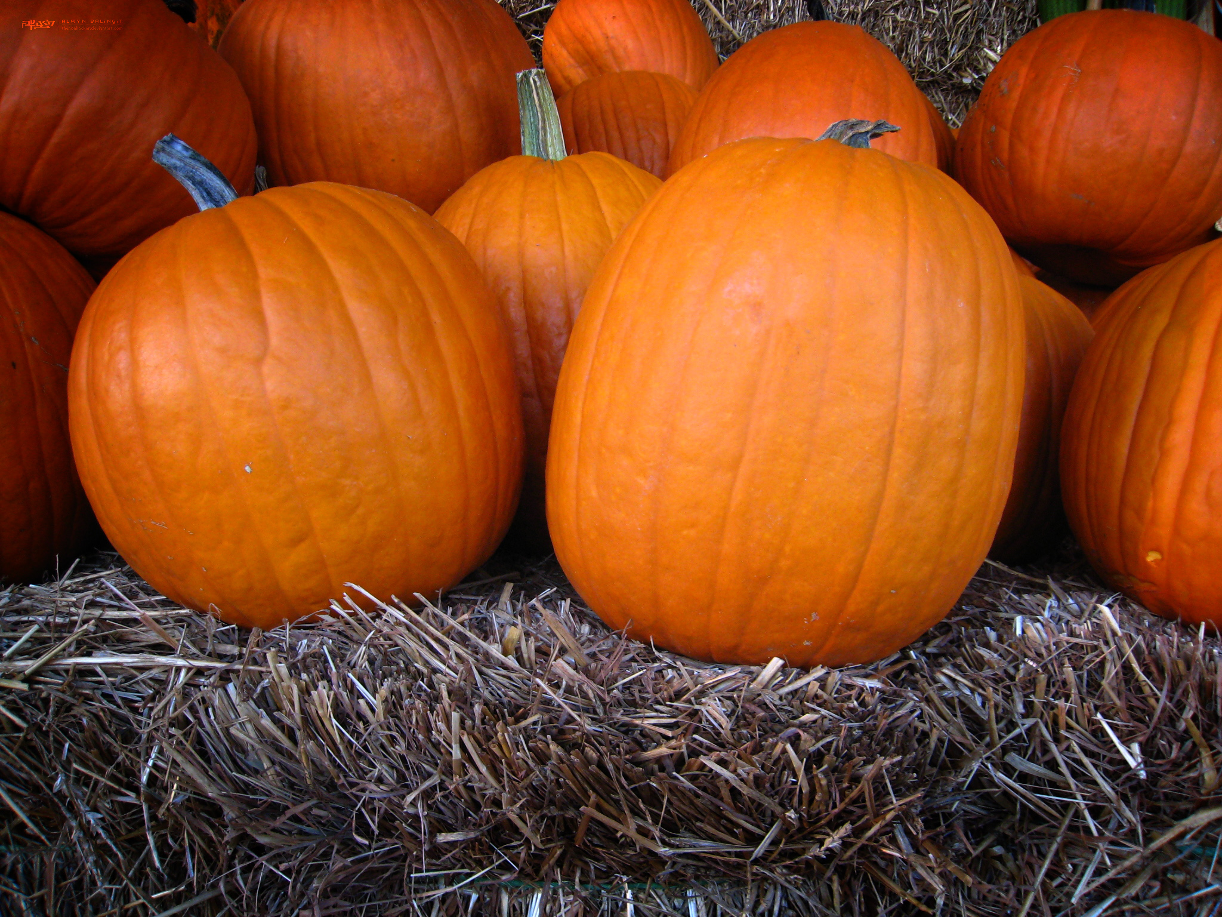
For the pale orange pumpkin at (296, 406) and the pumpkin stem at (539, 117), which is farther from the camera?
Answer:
pumpkin stem
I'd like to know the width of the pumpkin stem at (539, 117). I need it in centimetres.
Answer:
3.5
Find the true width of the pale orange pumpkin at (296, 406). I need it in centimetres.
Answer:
31.2
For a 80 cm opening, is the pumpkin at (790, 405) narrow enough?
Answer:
yes
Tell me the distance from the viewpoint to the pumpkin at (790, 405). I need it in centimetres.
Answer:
58.7
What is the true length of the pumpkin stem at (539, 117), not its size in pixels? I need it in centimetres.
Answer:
8.5
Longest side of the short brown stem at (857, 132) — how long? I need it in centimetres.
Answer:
5.7
